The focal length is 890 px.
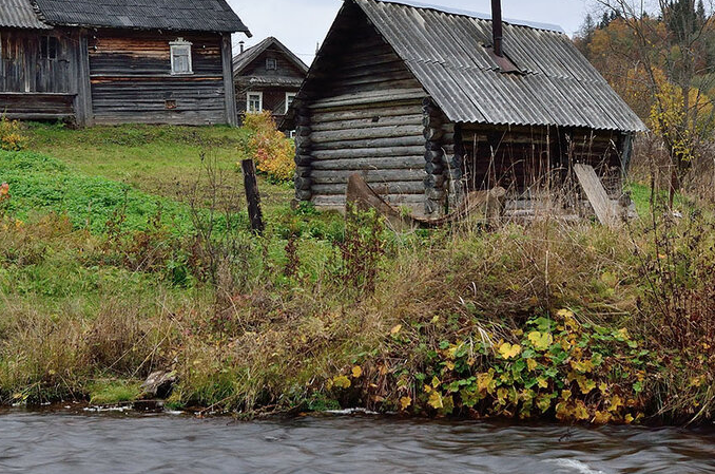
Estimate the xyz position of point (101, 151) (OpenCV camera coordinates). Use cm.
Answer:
(-792, -265, 2711)

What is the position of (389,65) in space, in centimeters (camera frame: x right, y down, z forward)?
(64, -343, 1774)

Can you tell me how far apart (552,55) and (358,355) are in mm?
15484

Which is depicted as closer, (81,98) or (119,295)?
(119,295)

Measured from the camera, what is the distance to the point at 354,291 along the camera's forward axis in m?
8.34

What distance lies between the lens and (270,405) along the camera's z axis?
24.2ft

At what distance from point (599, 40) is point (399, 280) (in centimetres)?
3956

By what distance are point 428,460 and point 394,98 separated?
12.3m

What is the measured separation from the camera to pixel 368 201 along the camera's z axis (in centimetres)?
1227

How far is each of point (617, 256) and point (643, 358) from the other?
4.29ft

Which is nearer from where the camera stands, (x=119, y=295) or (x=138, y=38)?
(x=119, y=295)

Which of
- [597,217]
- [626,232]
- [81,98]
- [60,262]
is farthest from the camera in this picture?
[81,98]

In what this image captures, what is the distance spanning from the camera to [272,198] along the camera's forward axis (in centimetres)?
2085

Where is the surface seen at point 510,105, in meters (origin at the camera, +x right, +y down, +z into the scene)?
(3.03, -2.62, 17.68)

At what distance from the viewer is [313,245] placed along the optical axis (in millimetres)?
12770

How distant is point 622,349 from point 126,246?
6636mm

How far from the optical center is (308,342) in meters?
7.54

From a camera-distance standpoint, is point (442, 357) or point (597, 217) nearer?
point (442, 357)

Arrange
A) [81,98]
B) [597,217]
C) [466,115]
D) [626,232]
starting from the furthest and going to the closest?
[81,98], [466,115], [597,217], [626,232]

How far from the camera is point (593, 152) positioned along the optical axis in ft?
68.3

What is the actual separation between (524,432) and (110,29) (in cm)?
2847

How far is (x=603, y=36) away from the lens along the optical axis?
136 feet

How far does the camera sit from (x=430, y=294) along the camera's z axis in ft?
25.5
